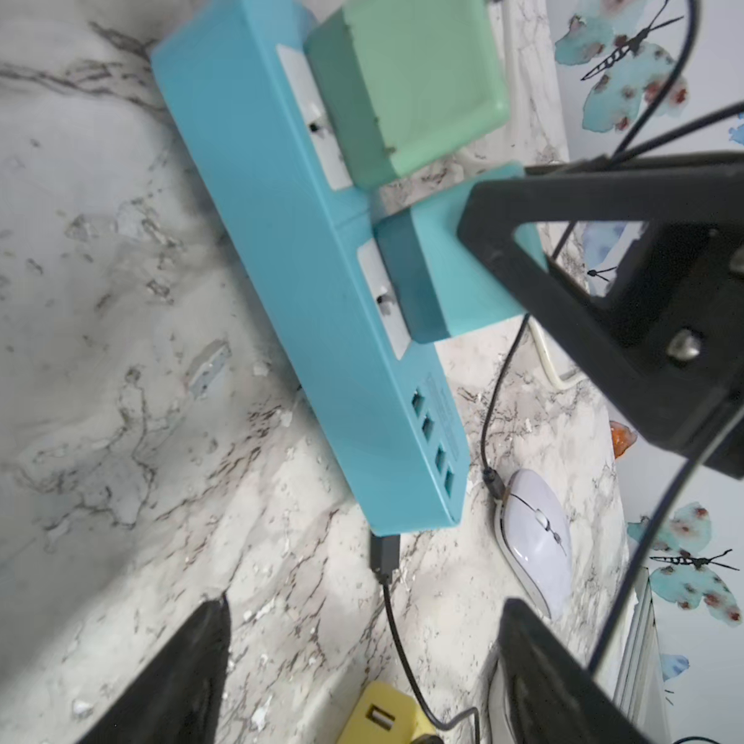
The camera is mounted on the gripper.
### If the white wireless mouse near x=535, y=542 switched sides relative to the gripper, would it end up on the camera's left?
yes

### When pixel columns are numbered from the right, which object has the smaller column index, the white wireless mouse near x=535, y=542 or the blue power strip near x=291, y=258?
the white wireless mouse

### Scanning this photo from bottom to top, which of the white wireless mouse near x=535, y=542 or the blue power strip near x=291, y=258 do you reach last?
the blue power strip

